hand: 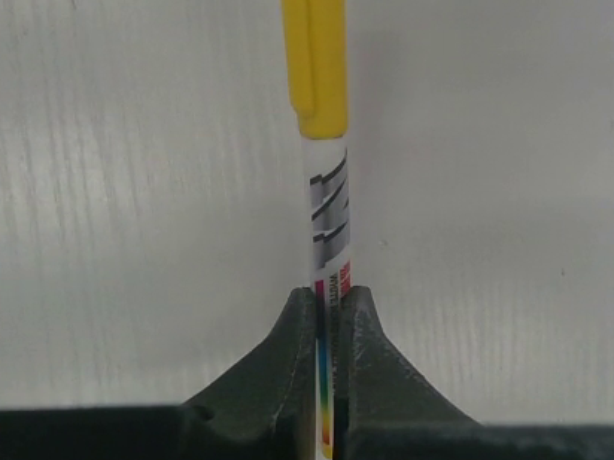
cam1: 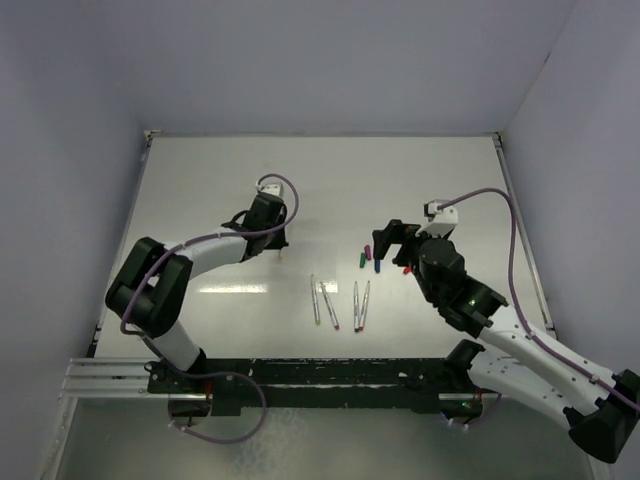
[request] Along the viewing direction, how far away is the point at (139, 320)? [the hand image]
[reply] approximately 6.7 inches
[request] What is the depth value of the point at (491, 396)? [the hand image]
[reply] approximately 7.2 inches
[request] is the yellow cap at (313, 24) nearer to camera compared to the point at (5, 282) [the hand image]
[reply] yes
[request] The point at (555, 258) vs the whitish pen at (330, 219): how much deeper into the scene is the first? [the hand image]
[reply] approximately 1.9 inches
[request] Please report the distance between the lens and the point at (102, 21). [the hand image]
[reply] approximately 6.1 inches
